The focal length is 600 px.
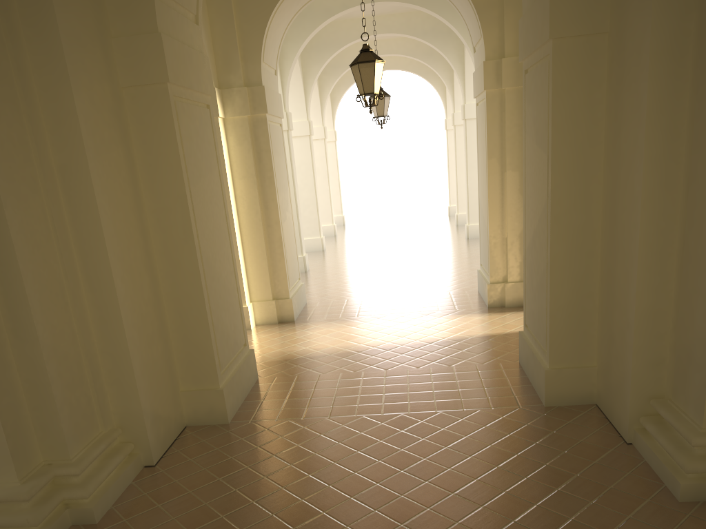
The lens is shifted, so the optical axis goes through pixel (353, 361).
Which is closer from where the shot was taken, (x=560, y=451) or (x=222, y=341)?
(x=560, y=451)

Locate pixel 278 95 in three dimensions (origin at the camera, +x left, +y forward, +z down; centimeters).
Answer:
(136, 1097, -483)

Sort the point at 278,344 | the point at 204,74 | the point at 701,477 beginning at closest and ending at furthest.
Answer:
the point at 701,477 < the point at 204,74 < the point at 278,344

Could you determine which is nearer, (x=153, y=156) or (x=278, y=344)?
(x=153, y=156)

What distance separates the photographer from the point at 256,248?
35.0ft

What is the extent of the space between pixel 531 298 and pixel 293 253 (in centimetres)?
574

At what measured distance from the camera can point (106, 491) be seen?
5287 mm

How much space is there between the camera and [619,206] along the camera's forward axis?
17.6ft

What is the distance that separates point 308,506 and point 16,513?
2.31 metres

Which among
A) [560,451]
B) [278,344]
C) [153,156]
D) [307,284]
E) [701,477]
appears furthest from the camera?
[307,284]

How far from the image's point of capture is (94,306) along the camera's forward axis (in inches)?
217

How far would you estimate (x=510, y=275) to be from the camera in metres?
10.5

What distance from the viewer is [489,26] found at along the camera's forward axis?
9385 millimetres

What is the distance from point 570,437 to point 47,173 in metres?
5.23

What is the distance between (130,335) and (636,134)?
15.5 feet

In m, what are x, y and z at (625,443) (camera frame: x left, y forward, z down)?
(-2.52, 5.57, 0.76)

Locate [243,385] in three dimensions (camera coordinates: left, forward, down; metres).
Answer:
(1.37, 7.51, 0.31)

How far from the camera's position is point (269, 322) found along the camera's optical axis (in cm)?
1106

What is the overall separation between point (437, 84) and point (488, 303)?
17.6 meters

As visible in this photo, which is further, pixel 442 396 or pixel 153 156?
pixel 442 396

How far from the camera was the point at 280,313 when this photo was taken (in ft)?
36.3

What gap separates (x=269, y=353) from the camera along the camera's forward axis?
30.6 feet

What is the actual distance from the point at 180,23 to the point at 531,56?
3.66m
